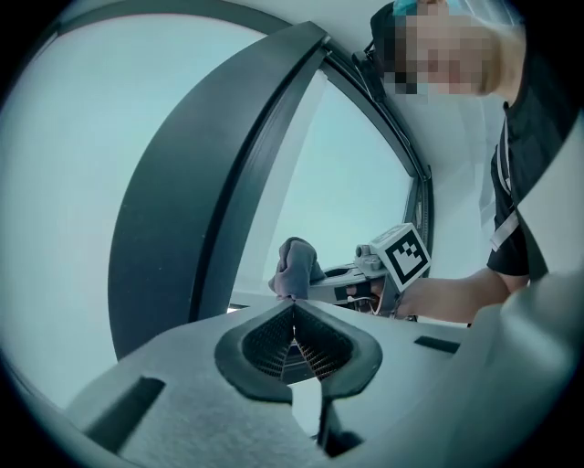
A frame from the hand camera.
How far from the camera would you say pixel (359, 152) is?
17.0 inches

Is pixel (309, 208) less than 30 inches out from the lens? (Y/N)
Y

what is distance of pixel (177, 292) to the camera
3.3 inches

